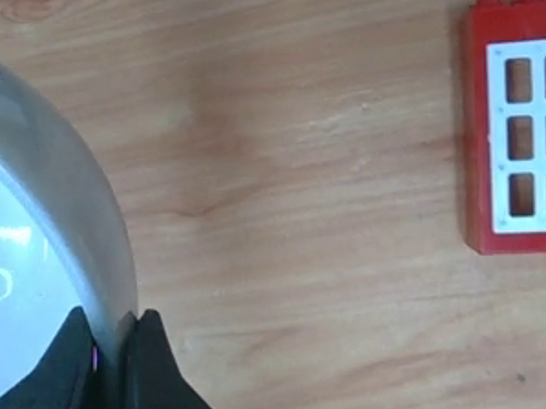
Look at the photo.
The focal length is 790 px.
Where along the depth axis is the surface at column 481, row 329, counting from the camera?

Roughly 358mm.

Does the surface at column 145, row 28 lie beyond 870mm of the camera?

Nope.

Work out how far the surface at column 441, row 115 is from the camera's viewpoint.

Roughly 352mm.

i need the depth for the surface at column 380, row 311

Roughly 360mm.

